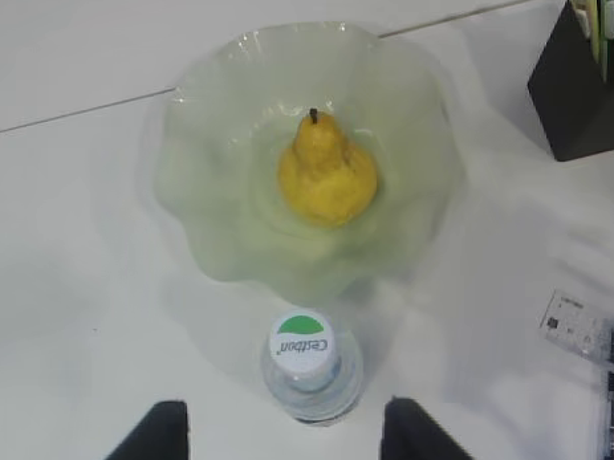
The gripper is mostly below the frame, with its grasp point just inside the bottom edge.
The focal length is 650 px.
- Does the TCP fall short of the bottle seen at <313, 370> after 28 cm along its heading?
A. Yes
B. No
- B. No
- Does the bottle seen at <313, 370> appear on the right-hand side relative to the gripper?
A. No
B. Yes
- B. Yes
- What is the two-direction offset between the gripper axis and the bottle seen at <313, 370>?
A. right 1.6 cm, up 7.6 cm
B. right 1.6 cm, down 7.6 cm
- B. right 1.6 cm, down 7.6 cm
